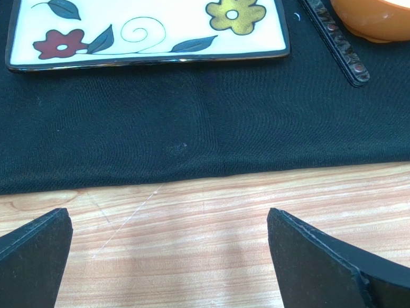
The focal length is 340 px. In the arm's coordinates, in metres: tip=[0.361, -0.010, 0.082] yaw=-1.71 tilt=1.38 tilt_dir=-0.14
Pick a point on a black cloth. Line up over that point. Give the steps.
Black cloth: at (193, 141)
Going straight down, the gripper lands at: (170, 259)
Offset right in the picture ≈ 0.016 m
Offset up in the picture ≈ 0.075 m
Picture right, in the arm's axes = (cos(yaw), sin(yaw)) = (cos(-1.71), sin(-1.71)) = (-0.139, -0.990)
Picture up, in the arm's axes = (-sin(yaw), cos(yaw)) = (0.990, -0.139)
Move = offset right × picture right + offset up × picture up = 0.016 × (-0.139, -0.990) + 0.075 × (0.990, -0.139) = (0.072, -0.026) m
New position = tip + move = (0.361, -0.010) + (0.072, -0.026) = (0.433, -0.036) m
Distance to move = √(0.072² + (-0.026)²) = 0.077 m
Lined up to begin with (within 0.02 m)? 0.077 ≥ 0.02, so no
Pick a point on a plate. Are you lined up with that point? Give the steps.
Plate: at (146, 22)
Going straight down, the gripper lands at: (170, 259)
Offset right in the picture ≈ -0.019 m
Offset up in the picture ≈ 0.186 m
Picture right, in the arm's axes = (cos(yaw), sin(yaw)) = (cos(-1.71), sin(-1.71)) = (-0.139, -0.990)
Picture up, in the arm's axes = (-sin(yaw), cos(yaw)) = (0.990, -0.139)
Move = offset right × picture right + offset up × picture up = -0.019 × (-0.139, -0.990) + 0.186 × (0.990, -0.139) = (0.187, -0.007) m
New position = tip + move = (0.361, -0.010) + (0.187, -0.007) = (0.548, -0.017) m
Distance to move = √(0.187² + (-0.007)²) = 0.187 m
Lined up (within 0.02 m)? 0.187 ≥ 0.02, so no
